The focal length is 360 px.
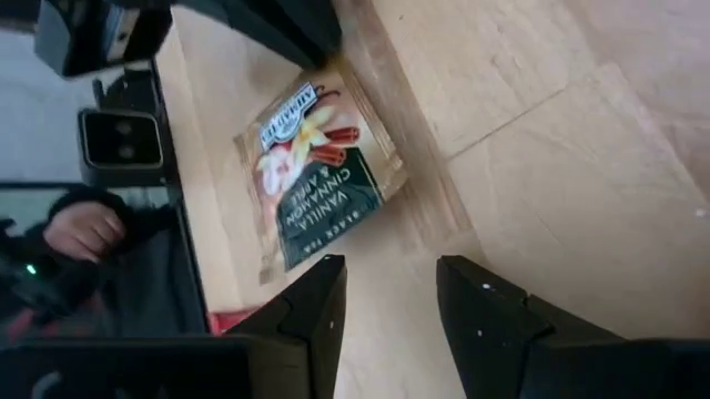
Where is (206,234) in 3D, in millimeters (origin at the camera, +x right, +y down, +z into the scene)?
(-93, 21, 222)

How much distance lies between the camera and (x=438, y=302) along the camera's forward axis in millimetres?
107

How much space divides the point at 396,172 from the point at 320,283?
1.93 inches

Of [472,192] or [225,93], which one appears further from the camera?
[225,93]

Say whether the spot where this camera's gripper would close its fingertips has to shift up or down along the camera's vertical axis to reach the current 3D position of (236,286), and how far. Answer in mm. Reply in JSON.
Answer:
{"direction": "down", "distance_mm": 29}

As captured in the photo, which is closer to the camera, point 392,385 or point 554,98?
point 554,98

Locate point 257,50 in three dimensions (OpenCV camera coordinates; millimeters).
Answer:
(-48, -74, 175)

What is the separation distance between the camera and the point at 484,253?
0.323 ft

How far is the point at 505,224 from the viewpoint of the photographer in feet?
0.309

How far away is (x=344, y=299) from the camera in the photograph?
0.095 m

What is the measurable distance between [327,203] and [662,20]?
4.04 inches

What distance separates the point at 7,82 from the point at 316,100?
2325 millimetres

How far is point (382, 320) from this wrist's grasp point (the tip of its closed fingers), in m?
0.028

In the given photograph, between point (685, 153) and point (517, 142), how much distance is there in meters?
0.032

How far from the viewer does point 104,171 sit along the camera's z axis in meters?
0.220

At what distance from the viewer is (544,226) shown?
0.088 metres

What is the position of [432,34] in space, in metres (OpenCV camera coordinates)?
(0.023, -0.050, 0.108)

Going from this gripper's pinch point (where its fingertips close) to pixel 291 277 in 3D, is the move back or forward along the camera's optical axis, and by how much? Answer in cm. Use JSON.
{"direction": "forward", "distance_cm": 5.2}

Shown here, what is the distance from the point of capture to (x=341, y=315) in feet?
0.301

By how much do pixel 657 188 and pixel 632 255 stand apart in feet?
0.048

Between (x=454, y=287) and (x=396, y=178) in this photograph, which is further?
(x=396, y=178)

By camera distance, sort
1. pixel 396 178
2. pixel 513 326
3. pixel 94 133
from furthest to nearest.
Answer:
pixel 94 133, pixel 396 178, pixel 513 326

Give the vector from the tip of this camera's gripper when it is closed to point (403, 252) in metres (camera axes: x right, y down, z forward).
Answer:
(0.005, -0.002, 0.009)

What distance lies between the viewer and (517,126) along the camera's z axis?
0.299ft

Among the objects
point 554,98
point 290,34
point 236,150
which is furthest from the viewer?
point 236,150

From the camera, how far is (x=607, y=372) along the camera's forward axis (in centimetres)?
4.3
